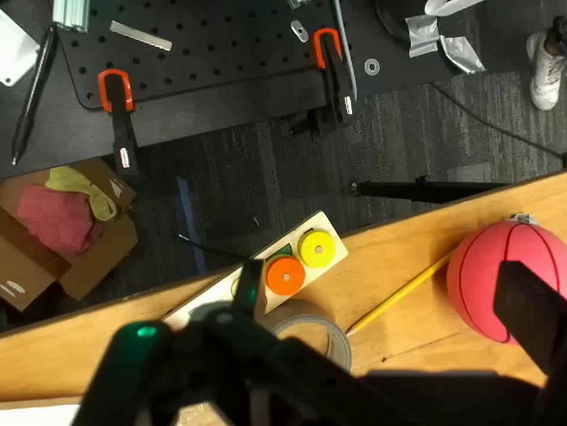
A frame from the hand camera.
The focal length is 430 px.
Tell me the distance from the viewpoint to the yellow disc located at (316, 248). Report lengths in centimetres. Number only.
41.2
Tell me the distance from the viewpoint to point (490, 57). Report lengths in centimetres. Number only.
143.4
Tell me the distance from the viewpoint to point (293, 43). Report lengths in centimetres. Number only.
46.5
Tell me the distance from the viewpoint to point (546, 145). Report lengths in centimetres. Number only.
151.7
